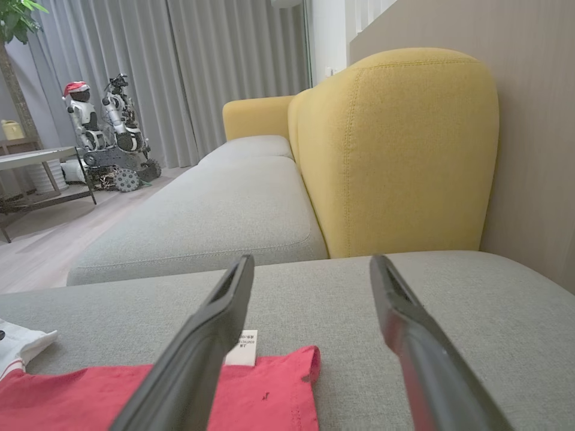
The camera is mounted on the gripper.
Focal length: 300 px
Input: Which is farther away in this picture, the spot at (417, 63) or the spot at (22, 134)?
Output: The spot at (22, 134)
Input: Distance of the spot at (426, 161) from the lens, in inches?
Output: 20.1 inches
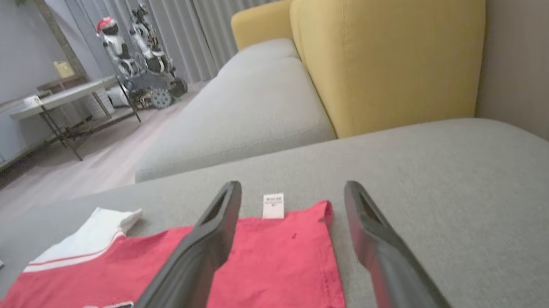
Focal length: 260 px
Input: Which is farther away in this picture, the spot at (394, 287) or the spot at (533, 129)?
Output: The spot at (533, 129)
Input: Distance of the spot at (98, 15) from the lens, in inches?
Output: 135.6 inches
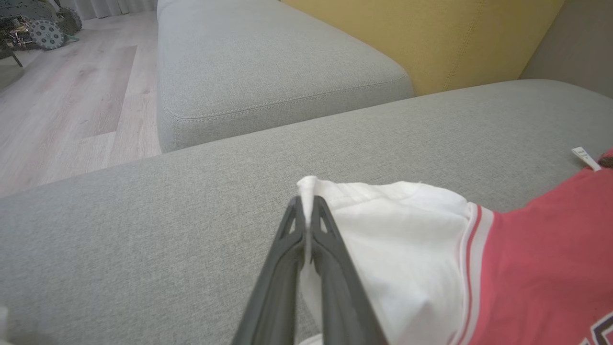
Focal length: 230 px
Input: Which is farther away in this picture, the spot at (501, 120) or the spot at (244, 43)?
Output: The spot at (244, 43)
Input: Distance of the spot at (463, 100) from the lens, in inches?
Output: 14.2 inches
